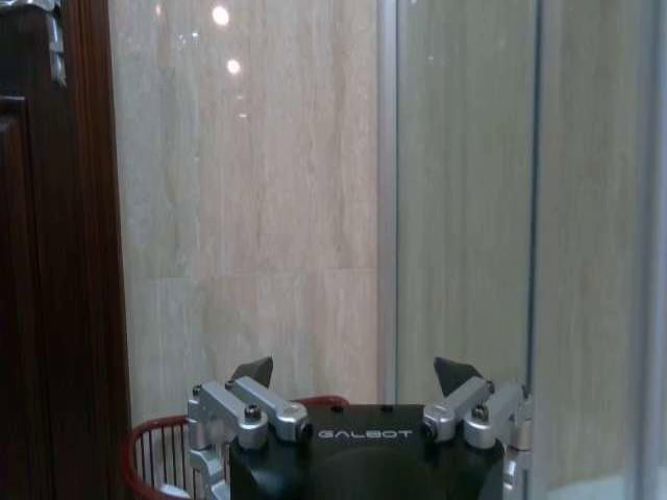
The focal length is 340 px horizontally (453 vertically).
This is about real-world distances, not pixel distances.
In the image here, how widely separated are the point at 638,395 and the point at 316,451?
323 mm

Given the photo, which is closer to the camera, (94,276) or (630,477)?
(630,477)

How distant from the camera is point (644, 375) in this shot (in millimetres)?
294

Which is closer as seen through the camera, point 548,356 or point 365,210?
point 548,356

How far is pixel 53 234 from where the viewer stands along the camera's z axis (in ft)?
2.239

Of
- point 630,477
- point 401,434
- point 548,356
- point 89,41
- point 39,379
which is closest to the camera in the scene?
point 401,434

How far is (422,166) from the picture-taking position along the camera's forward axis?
1.950 feet

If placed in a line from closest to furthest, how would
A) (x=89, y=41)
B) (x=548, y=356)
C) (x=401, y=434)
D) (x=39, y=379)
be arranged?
(x=401, y=434) → (x=548, y=356) → (x=89, y=41) → (x=39, y=379)

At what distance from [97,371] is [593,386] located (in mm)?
743

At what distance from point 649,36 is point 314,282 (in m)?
0.547

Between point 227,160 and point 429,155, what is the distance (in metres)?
0.375

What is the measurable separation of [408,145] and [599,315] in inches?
15.66

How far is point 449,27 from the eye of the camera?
512mm

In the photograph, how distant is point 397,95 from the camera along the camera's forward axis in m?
0.672

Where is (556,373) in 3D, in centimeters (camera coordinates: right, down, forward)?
(22.9, 9.2, 35.1)

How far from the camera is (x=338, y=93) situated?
0.690 metres

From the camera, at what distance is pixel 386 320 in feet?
2.286

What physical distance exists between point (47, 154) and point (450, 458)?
2.775 feet

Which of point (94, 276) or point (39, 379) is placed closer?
point (94, 276)

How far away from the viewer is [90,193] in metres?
0.593

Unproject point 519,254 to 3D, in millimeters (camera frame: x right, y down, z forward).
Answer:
(208, -1, 384)

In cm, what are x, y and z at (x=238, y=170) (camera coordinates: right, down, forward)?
(-19.0, -12.4, 65.7)

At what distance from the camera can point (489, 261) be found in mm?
435
